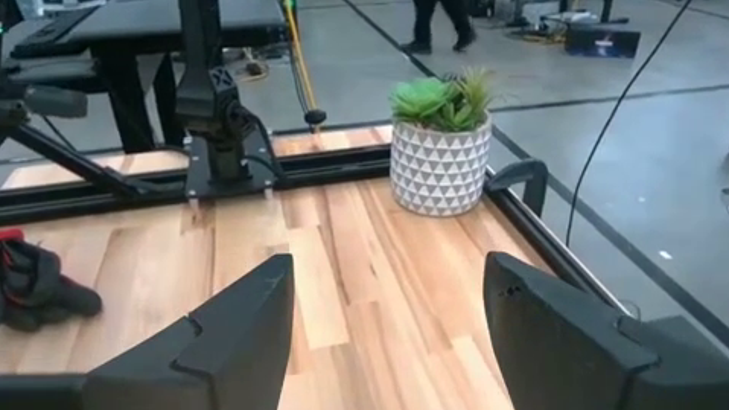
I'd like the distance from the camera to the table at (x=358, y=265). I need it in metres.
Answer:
around 0.592 metres
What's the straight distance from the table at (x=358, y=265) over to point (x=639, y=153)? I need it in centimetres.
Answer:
around 259.3 centimetres
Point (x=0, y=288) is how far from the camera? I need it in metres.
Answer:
around 0.496 metres
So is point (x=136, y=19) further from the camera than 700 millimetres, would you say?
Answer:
yes
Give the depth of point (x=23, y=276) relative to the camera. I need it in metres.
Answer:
around 0.505 metres
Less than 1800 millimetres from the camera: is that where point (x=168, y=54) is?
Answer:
yes
